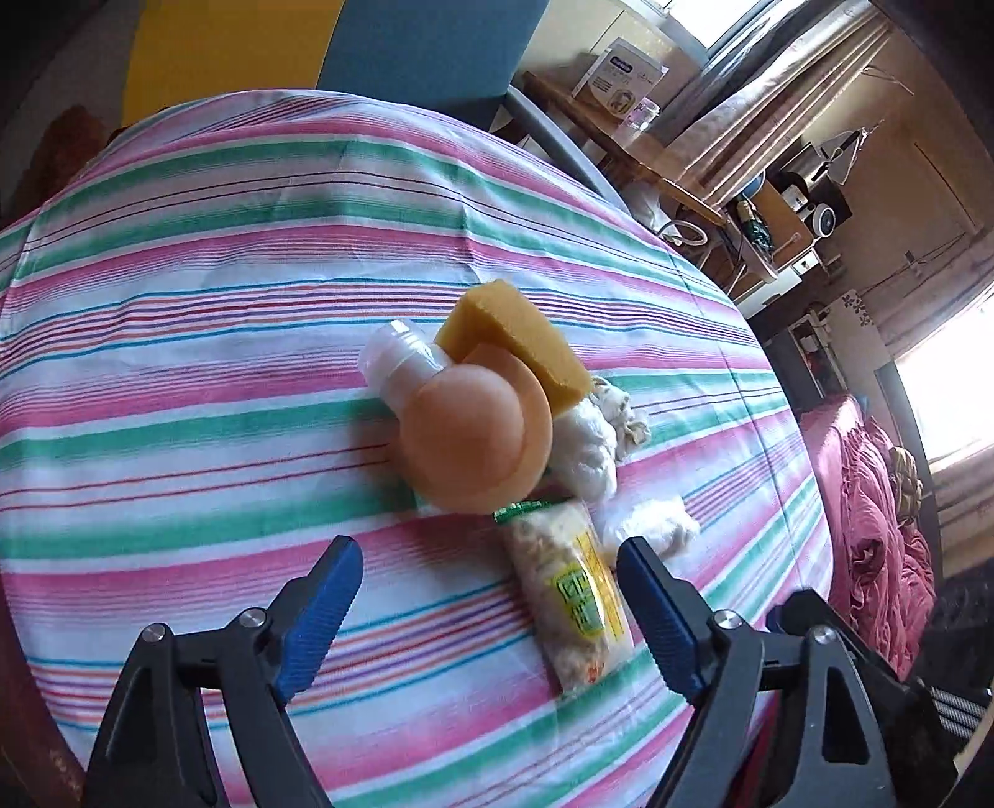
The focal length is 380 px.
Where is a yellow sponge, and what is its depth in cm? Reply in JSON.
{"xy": [491, 312], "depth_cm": 15.7}
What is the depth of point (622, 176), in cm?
62.1
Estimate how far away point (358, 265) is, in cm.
20.4
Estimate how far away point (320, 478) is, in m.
0.156
